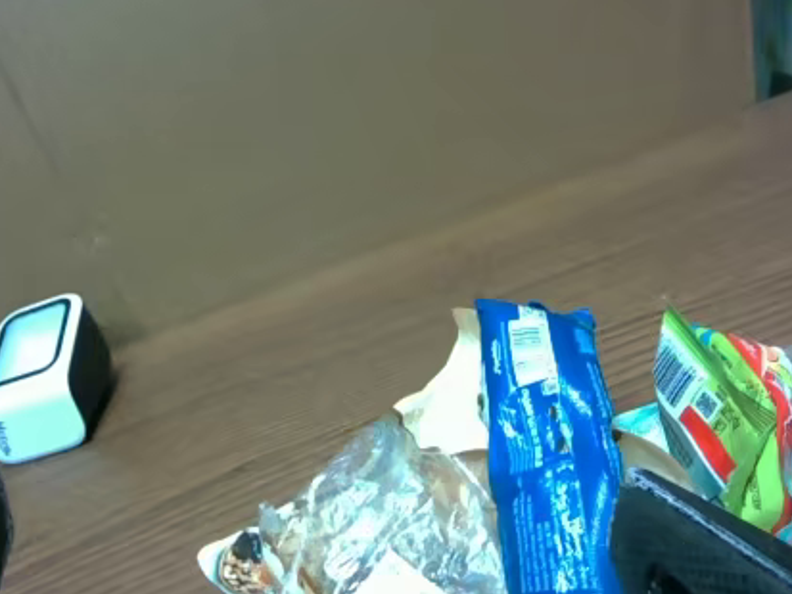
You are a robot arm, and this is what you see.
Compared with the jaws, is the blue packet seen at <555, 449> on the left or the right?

right

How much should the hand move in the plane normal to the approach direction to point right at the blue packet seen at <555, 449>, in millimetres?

right by 97 millimeters; down by 94 millimeters

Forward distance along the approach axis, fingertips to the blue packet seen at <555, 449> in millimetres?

122 millimeters

